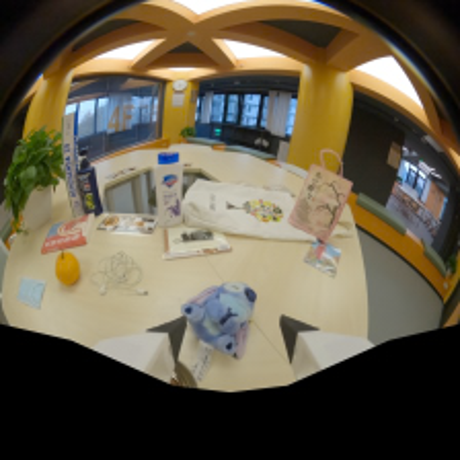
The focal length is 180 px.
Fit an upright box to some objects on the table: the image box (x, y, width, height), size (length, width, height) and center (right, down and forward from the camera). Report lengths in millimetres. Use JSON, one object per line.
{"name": "blue plush toy", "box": [181, 281, 76, 76], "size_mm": [103, 99, 79], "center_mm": [-7, 136, 251]}

